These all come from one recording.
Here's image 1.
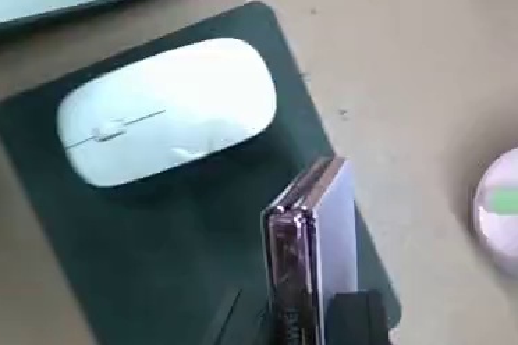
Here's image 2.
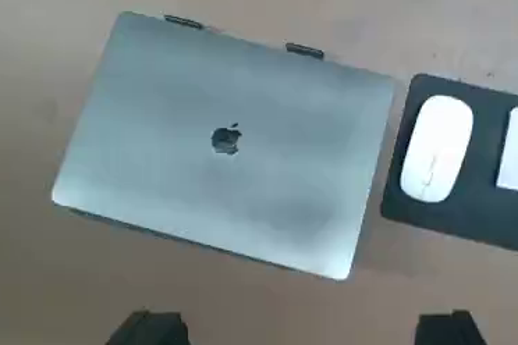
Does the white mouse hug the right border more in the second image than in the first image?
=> Yes
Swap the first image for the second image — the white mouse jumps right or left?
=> Right
